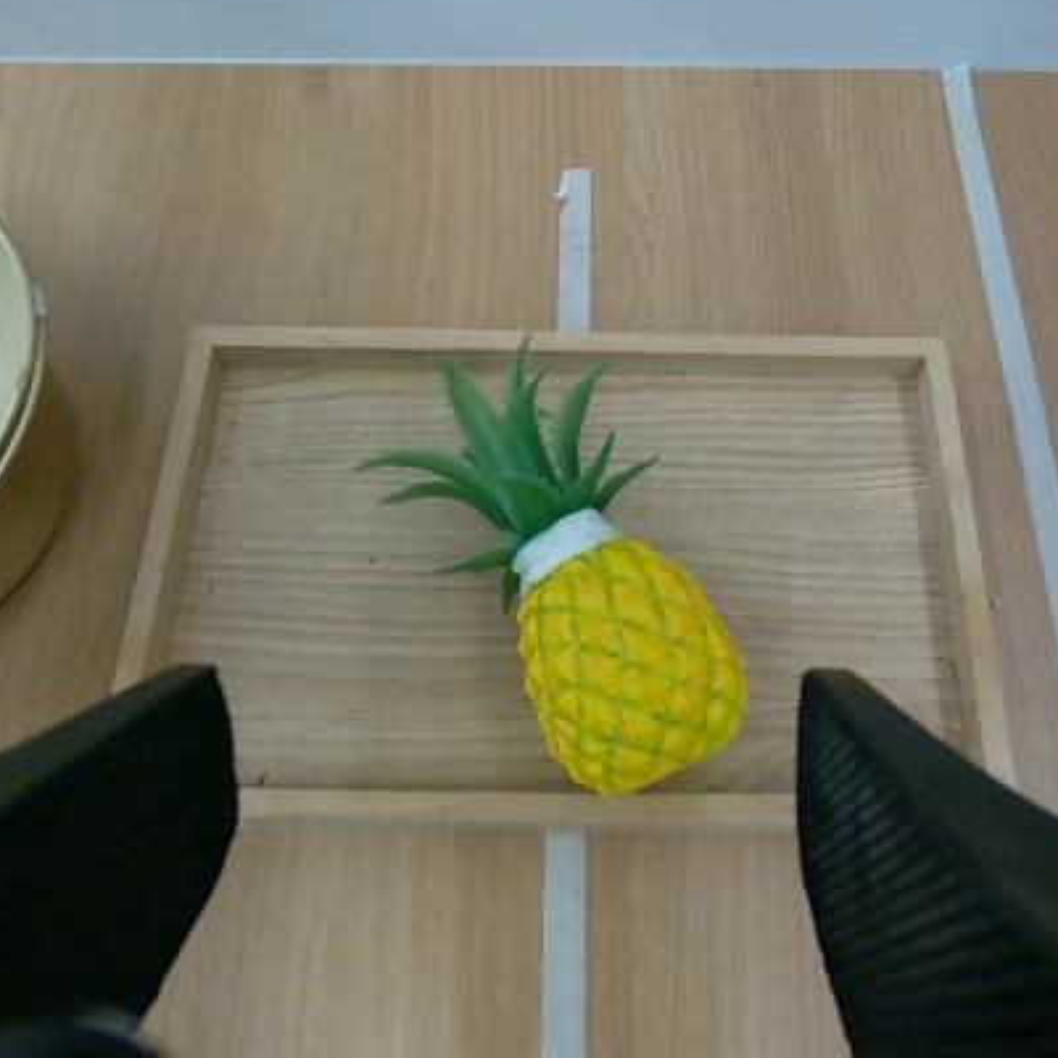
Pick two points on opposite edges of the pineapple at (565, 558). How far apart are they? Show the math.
True span ~ 13.2 cm
Edge pixels: (450, 362), (688, 767)
Span in pixels = sqrt((688 - 450)**2 + (767 - 362)**2) = 470 px
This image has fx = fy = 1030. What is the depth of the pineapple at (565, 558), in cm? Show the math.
Depth = focal length * true span / span in pixels = 1030 * 13.2 / 470 = 28.9 cm
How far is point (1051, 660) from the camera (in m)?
0.33
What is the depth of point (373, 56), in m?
0.45
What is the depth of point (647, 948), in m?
0.29
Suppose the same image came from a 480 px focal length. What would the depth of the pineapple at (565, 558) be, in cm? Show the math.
Depth = focal length * true span / span in pixels = 480 * 13.2 / 470 = 13.5 cm
